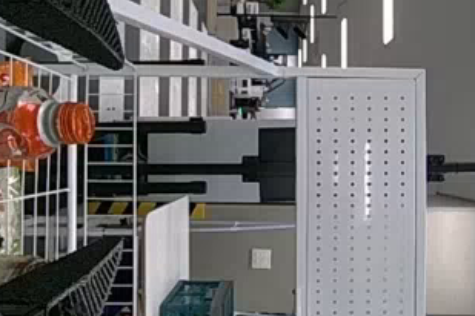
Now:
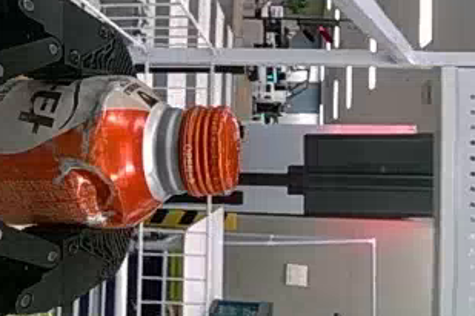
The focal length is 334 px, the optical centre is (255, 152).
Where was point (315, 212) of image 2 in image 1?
[269, 198]
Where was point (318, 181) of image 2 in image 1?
[270, 170]
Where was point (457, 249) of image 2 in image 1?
[308, 205]
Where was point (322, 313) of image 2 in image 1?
[282, 291]
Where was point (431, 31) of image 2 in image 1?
[392, 28]
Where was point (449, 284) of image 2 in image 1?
[303, 230]
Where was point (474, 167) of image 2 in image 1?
[319, 148]
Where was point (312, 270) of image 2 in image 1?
[275, 253]
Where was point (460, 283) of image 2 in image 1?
[310, 228]
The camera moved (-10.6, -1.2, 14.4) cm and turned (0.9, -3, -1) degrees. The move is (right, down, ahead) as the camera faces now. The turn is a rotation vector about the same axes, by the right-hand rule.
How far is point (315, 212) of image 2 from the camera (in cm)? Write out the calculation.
Match in image 1: (269, 198)
Lens distortion: small
With the camera's turn undone = (269, 198) rotated by (-0.9, 3, 1) degrees = (286, 204)
Shift in x = 286 - 315 = -29 px
Pixels from centre = 286 - 255 = 31 px
Depth = (focal length × move right - pixels from centre × move ahead) / shift = (334 × (-10.6) - 31 × 14.4) / (-29) = (-3540.4 - 446.4) / (-29) = -3986.8 / (-29) = 137.5 cm
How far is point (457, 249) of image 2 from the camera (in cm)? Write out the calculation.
Match in image 1: (308, 205)
Lens distortion: small
With the camera's turn undone = (308, 205) rotated by (-0.9, 3, 1) degrees = (325, 212)
Shift in x = 325 - 457 = -132 px
Pixels from centre = 325 - 255 = 70 px
Depth = (focal length × move right - pixels from centre × move ahead) / shift = (334 × (-10.6) - 70 × 14.4) / (-132) = (-3540.4 - 1008) / (-132) = -4548.4 / (-132) = 34.5 cm
